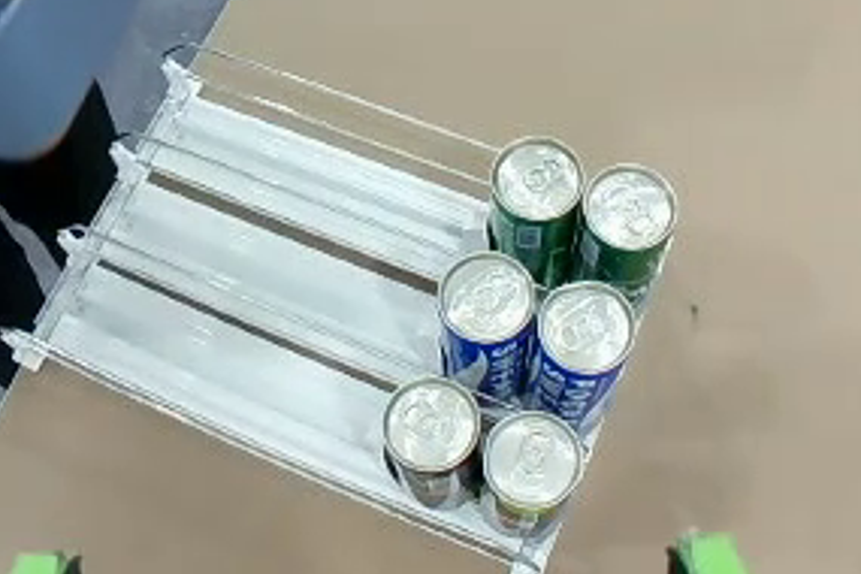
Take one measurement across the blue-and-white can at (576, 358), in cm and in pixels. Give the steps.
True size ~ 4.8 cm
Edges: (537, 356), (628, 361)
Size in the image = sqrt((628 - 537)**2 + (361 - 356)**2) = 91 px
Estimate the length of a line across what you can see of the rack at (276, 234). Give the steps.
True size ~ 26.0 cm
Edges: (273, 460), (427, 125)
Size in the image = sqrt((427 - 273)**2 + (460 - 125)**2) = 369 px
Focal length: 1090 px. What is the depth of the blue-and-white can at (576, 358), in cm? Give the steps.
Distance from the camera = focal length * true size / size in the image = 1090 * 4.8 / 91 = 57.5 cm
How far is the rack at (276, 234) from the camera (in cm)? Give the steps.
Distance from the camera = focal length * true size / size in the image = 1090 * 26.0 / 369 = 76.8 cm
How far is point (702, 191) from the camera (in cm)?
73.8
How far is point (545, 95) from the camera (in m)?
0.780
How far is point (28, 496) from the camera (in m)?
0.684
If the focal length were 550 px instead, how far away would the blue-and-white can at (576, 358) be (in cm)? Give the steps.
Distance from the camera = focal length * true size / size in the image = 550 * 4.8 / 91 = 29.0 cm
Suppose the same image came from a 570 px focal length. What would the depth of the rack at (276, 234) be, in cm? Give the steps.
Distance from the camera = focal length * true size / size in the image = 570 * 26.0 / 369 = 40.2 cm
